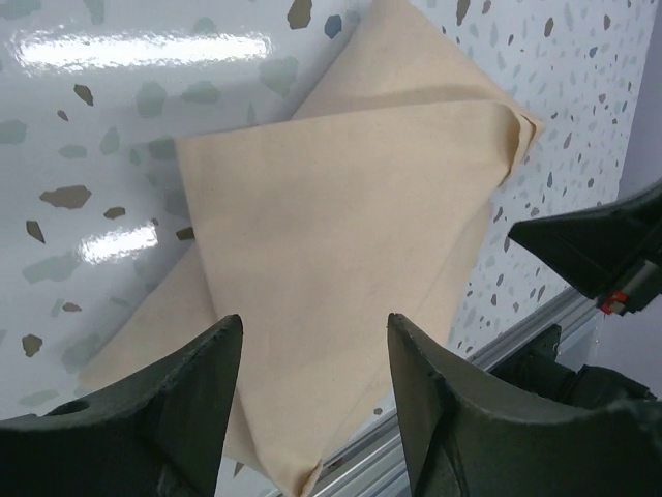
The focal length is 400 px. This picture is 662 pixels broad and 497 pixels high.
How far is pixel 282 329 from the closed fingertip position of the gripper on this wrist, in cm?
7.8

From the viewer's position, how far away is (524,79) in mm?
403

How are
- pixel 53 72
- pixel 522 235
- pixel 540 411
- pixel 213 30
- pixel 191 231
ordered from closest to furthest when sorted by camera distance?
pixel 540 411 → pixel 53 72 → pixel 213 30 → pixel 191 231 → pixel 522 235

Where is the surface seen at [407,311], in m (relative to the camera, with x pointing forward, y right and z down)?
(0.255, 0.044, 0.037)

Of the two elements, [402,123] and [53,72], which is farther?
[402,123]

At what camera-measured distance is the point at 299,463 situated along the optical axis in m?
0.24

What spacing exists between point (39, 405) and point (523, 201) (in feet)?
1.56

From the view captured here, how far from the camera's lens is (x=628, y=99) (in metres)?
0.57

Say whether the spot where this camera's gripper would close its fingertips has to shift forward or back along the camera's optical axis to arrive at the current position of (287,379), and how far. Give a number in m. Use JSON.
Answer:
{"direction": "forward", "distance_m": 0.075}

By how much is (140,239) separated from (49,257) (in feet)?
0.14

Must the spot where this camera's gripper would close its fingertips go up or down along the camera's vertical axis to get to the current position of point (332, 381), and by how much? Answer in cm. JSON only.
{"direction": "down", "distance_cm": 5.3}

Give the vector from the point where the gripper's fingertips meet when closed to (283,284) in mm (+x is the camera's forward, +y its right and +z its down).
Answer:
(70, -21, -7)

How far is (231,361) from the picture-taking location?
0.13 meters

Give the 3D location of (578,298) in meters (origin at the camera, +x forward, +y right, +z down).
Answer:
(0.665, 0.401, 0.078)

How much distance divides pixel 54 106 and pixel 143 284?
10.0 cm

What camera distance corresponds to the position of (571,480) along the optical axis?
1.70 inches

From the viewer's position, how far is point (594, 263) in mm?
296

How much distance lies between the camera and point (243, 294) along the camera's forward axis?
0.684ft

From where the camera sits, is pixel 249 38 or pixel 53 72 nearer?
pixel 53 72

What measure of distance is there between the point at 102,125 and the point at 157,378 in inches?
6.44

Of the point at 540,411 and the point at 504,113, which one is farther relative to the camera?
the point at 504,113

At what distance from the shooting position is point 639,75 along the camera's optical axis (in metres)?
0.57

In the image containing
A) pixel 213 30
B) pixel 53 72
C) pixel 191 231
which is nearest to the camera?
pixel 53 72

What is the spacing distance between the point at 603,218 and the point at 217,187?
26.1 cm

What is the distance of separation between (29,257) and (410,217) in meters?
0.20

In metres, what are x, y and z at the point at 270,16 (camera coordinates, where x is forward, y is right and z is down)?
(0.233, -0.039, -0.137)

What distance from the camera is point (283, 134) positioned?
204 millimetres
